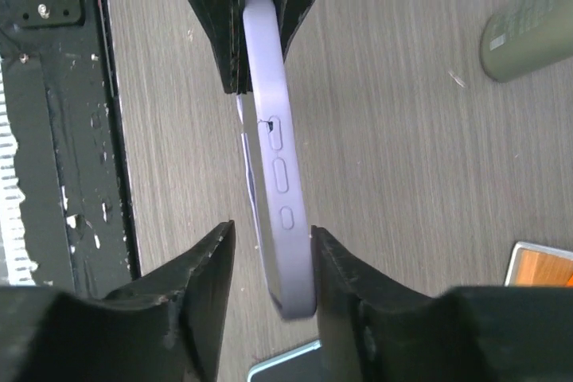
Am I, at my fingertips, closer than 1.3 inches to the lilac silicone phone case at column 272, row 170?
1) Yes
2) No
2)

